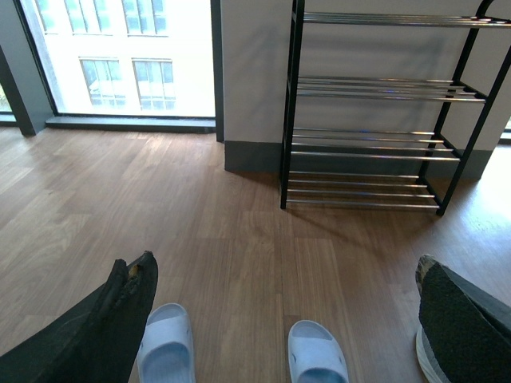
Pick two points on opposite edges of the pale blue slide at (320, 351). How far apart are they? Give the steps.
Real size ≈ 9.5 cm
Endpoints: (288, 351), (341, 351)
Size in pixels = 341 - 288 = 53 px
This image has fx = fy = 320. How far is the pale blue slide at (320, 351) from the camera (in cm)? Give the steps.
Depth = focal length * real size / size in pixels = 320 * 9.5 / 53 = 57.4 cm
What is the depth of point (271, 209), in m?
0.941
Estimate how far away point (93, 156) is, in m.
1.269
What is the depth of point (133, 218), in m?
0.914
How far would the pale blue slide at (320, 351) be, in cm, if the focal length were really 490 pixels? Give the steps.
Depth = focal length * real size / size in pixels = 490 * 9.5 / 53 = 87.8 cm
